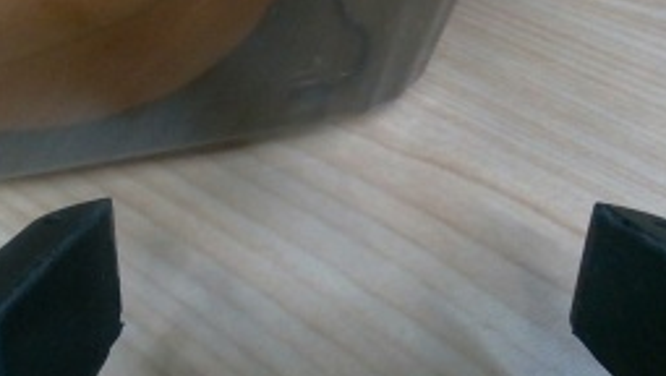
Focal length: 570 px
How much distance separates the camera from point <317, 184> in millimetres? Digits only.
134
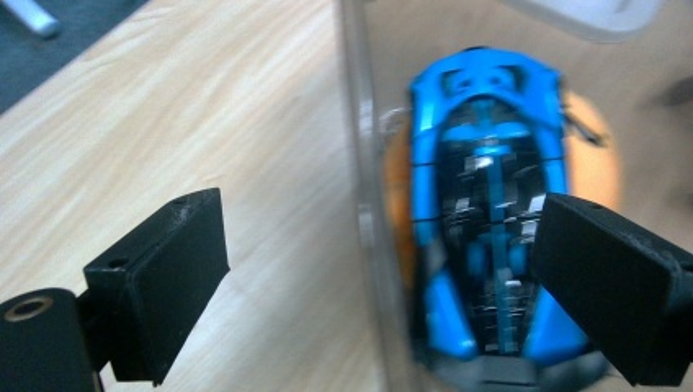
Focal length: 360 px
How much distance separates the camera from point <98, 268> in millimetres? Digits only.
60
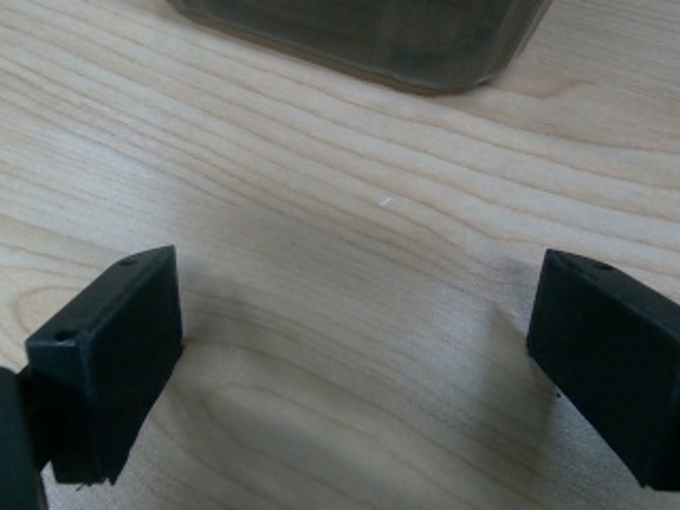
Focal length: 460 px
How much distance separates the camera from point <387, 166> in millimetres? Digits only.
126
